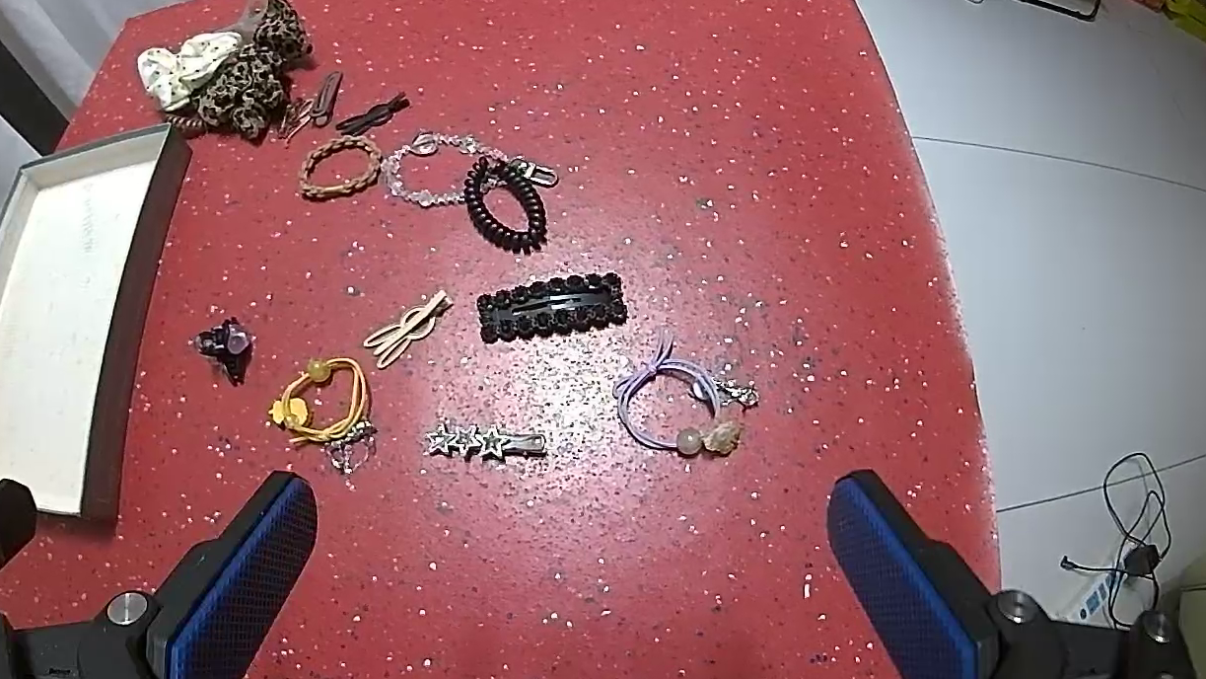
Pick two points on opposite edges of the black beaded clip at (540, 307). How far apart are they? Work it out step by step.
Real size ≈ 7.9 cm
Edges: (479, 317), (622, 296)
Size in pixels = √((622 − 479)² + (317 − 296)²) = 145 px
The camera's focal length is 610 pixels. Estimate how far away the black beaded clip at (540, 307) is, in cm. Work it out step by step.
Distance = focal length × real size ÷ size in pixels = 610 × 7.9 ÷ 145 = 33.2 cm
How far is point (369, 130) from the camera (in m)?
0.40
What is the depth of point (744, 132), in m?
0.38
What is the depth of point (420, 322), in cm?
33.5
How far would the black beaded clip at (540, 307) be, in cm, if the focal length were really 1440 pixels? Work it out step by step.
Distance = focal length × real size ÷ size in pixels = 1440 × 7.9 ÷ 145 = 78.5 cm
